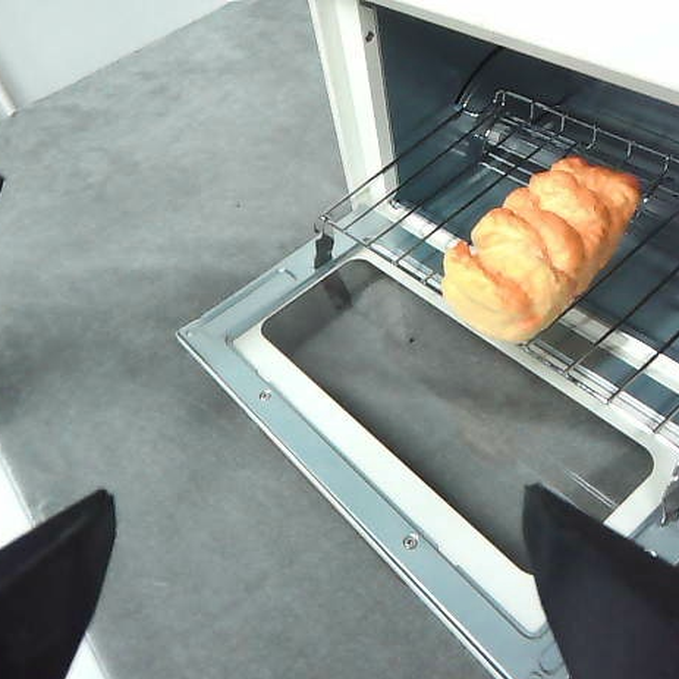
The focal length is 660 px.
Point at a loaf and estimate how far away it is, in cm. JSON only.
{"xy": [538, 248], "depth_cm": 30.3}
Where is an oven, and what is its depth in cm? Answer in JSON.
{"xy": [634, 406], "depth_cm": 34.2}
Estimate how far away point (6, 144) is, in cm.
71.9
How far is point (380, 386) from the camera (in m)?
0.423
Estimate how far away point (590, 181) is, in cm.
32.3
